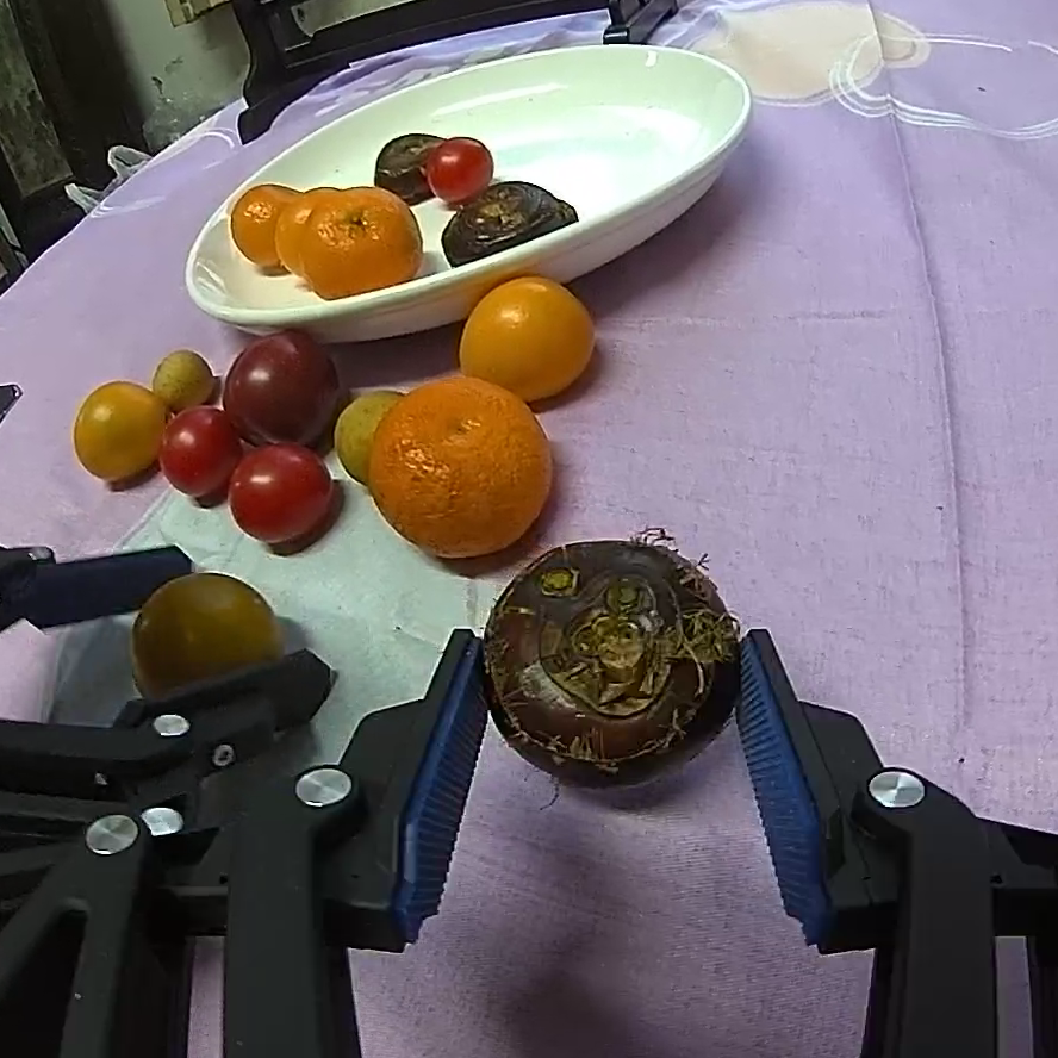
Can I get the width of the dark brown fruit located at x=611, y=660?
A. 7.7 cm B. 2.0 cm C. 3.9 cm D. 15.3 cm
C. 3.9 cm

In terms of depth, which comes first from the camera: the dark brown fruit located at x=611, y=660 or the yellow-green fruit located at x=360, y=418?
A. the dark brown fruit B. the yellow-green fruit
A. the dark brown fruit

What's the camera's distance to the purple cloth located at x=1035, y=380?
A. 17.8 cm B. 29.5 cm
A. 17.8 cm

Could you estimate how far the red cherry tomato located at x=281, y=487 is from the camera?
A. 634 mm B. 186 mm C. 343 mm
B. 186 mm

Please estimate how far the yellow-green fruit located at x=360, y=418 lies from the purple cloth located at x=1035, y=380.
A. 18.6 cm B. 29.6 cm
A. 18.6 cm

